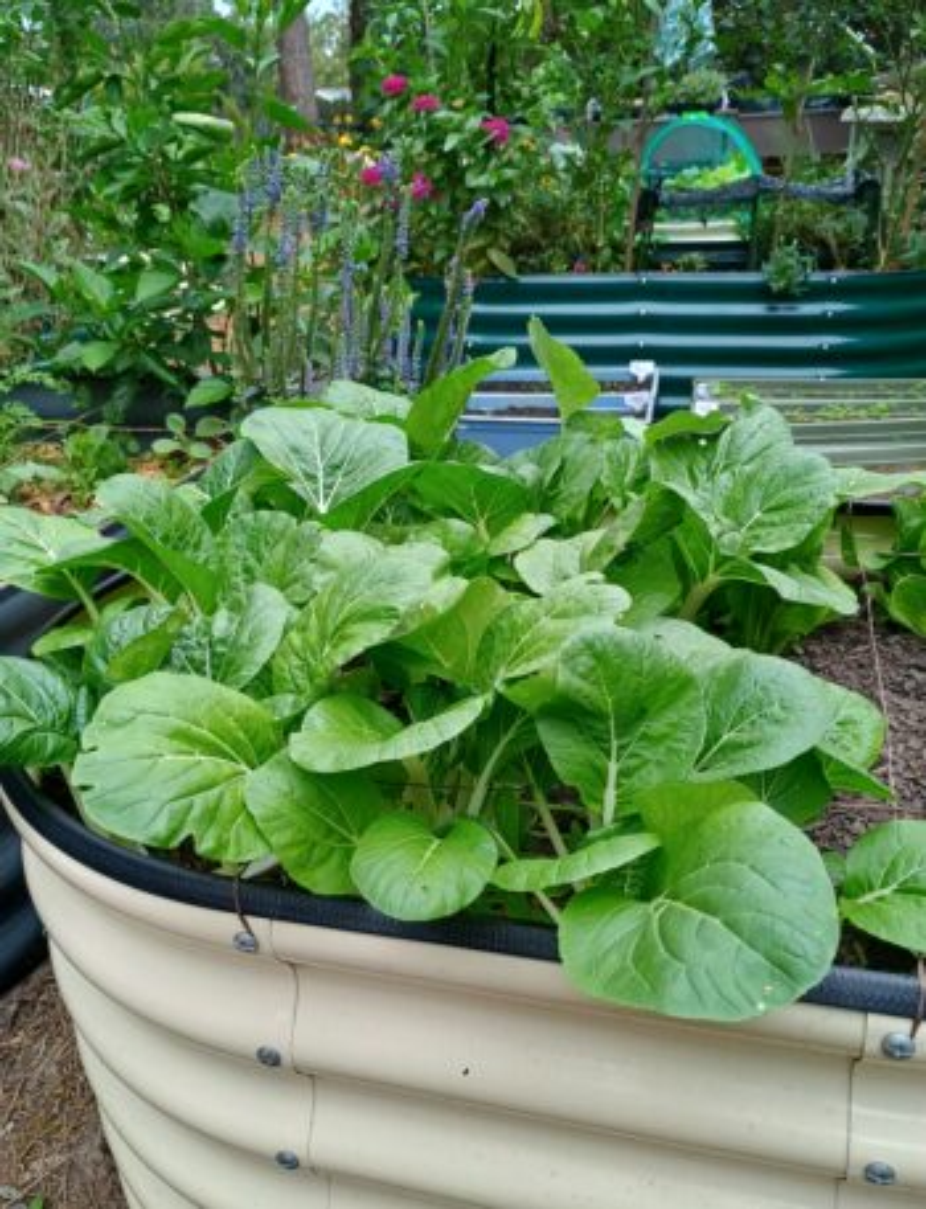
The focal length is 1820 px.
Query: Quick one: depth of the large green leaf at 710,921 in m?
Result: 1.28 metres
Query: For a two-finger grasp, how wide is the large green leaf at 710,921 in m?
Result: 0.15 metres
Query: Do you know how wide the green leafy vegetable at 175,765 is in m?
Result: 0.16 metres
